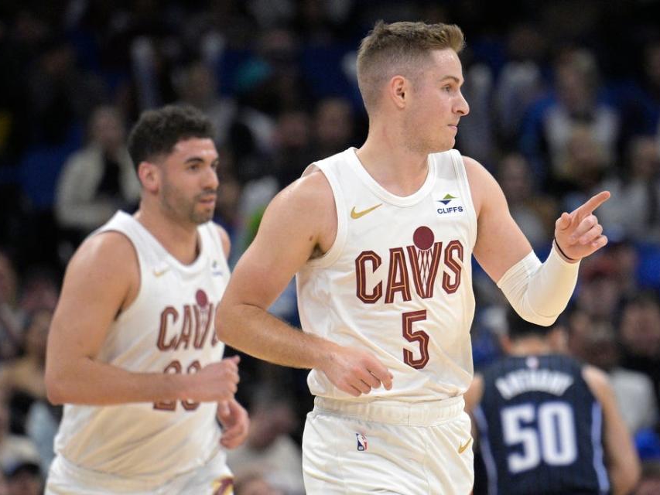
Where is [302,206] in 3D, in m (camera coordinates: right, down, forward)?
(-0.10, -0.16, 8.98)

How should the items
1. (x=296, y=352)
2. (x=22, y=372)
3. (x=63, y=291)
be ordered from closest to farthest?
(x=296, y=352)
(x=63, y=291)
(x=22, y=372)

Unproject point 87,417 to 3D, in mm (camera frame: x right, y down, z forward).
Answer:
(-1179, 827, 11348)

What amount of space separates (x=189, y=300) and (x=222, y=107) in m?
14.3

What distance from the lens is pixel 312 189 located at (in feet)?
29.9

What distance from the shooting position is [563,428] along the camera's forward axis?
1289 cm

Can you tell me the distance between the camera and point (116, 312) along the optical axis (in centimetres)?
1112

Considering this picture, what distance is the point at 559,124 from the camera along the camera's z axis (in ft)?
82.4

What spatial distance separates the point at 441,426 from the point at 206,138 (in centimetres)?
338

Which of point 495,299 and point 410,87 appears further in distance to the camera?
point 495,299

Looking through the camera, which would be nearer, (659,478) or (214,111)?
(659,478)

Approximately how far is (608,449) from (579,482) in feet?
2.92

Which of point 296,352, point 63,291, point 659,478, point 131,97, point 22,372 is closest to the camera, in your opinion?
point 296,352

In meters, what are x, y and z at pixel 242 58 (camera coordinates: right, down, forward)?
(-1.05, -2.26, 27.85)

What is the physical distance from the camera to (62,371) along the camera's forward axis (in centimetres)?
1076

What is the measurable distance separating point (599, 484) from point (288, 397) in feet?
25.2

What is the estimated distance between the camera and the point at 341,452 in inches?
352

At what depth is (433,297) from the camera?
30.1ft

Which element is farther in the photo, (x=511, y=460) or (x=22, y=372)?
(x=22, y=372)

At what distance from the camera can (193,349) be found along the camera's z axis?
11.4m

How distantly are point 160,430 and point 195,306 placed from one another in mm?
629

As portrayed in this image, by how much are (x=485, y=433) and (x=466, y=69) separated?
43.3 ft

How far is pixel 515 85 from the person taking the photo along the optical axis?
1040 inches
